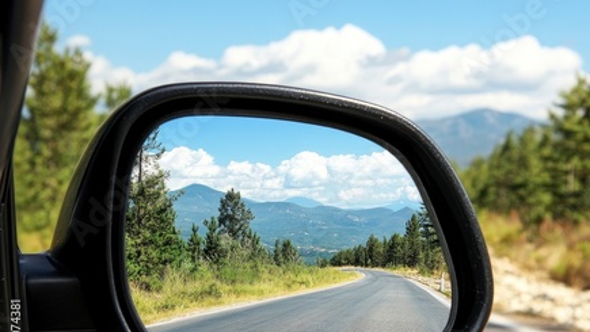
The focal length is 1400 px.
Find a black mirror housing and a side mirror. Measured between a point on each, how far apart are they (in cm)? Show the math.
Black mirror housing: pixel (109, 282), depth ~ 69.0 cm
Side mirror: pixel (284, 323), depth ~ 75.1 cm
Offset in the image plane ~ 8.7 cm
Depth offset = 75.1 - 69.0 = 6.1 cm
Distance = sqrt(offset in the image plane**2 + depth offset**2) = sqrt(8.7**2 + 6.1**2) = 10.6 cm
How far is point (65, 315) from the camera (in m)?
0.68
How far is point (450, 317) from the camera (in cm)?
82.7
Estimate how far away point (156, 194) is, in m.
0.71
